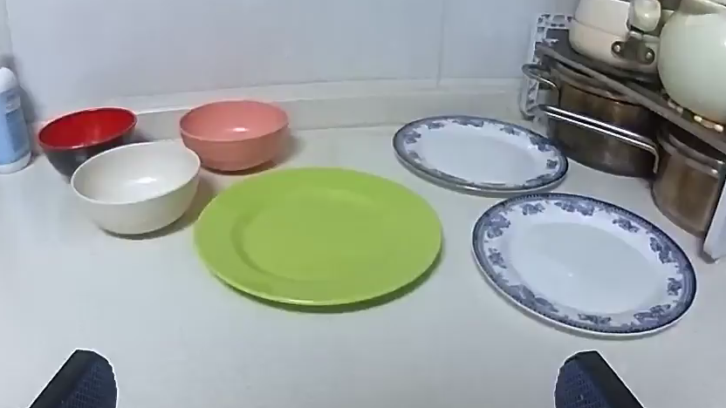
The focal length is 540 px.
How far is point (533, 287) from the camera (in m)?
0.421
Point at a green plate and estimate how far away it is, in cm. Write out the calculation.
Position in the image: (318, 238)
Edge pixels: (193, 239), (442, 239)
Span in the image = 442 - 193 = 249 px
Real span ~ 21.3 cm
Depth = focal length * real span / span in the image = 540 * 21.3 / 249 = 46.2 cm
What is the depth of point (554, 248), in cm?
47.1
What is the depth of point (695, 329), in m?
0.365
